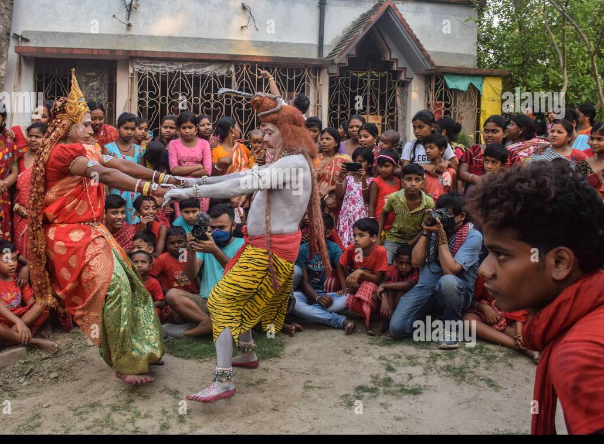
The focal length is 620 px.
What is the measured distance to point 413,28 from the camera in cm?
1095

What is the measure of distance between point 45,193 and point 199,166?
84.7 inches

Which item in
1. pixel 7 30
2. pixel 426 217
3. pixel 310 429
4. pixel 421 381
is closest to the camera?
pixel 310 429

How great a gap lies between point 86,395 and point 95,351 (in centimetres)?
77

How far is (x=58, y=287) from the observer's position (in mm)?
4246

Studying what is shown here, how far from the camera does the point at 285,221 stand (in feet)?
14.1

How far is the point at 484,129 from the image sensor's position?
6589 mm

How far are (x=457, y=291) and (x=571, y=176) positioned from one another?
3673mm

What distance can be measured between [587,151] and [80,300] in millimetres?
5266

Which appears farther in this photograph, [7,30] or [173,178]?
[7,30]

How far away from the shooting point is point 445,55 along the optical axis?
1113 centimetres

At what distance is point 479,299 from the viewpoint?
5.60 m

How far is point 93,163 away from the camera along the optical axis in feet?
13.4

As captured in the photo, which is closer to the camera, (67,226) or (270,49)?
(67,226)

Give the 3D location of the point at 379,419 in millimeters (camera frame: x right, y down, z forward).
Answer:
(505, 1292, 4106)

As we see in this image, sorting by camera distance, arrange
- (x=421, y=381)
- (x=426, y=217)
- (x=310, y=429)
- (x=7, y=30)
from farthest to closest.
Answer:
(x=7, y=30) → (x=426, y=217) → (x=421, y=381) → (x=310, y=429)

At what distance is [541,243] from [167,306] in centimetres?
444

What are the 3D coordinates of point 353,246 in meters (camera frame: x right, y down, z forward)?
(0.48, 0.23, 5.87)

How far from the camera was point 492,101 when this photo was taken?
11.0m

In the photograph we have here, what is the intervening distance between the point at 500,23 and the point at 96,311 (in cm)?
1090

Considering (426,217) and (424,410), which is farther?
(426,217)

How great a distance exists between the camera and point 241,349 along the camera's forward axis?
186 inches

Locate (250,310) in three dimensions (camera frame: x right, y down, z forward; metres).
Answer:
(-0.36, 0.62, 4.30)
